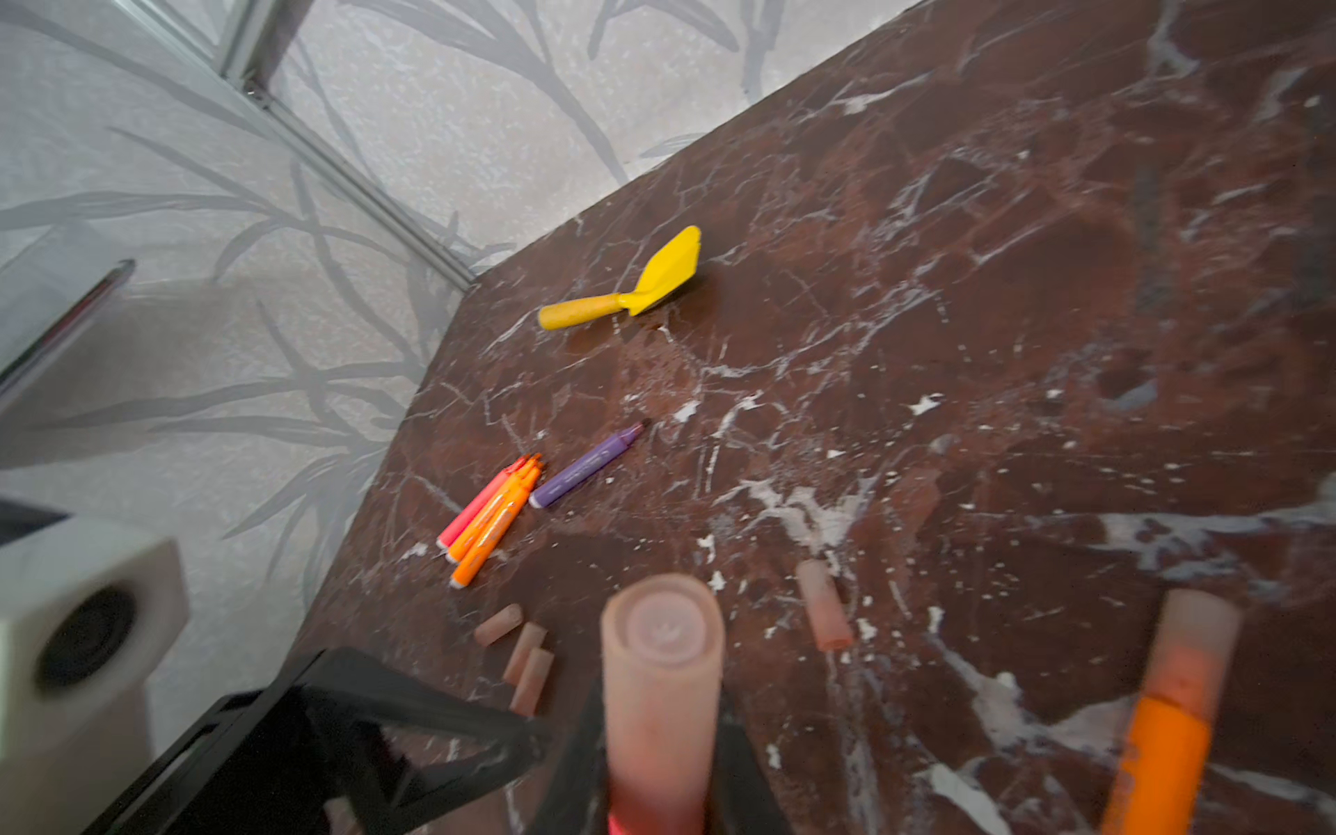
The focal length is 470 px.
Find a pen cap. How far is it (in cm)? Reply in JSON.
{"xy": [661, 804], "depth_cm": 6.6}
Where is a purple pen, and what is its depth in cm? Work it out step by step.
Position in the image: (595, 459)
Endpoints: (531, 505), (647, 421)
Size in the image = sqrt((647 - 531)**2 + (505 - 421)**2) = 143 px
Actual size ~ 12.0 cm
Distance = focal length * actual size / size in the image = 470 * 12.0 / 143 = 39.4 cm
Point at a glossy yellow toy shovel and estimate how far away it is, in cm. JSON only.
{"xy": [670, 268], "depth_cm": 43.5}
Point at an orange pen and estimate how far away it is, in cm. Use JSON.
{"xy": [508, 511], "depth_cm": 41.3}
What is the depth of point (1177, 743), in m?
0.14
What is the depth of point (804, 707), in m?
0.21
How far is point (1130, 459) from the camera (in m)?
0.19
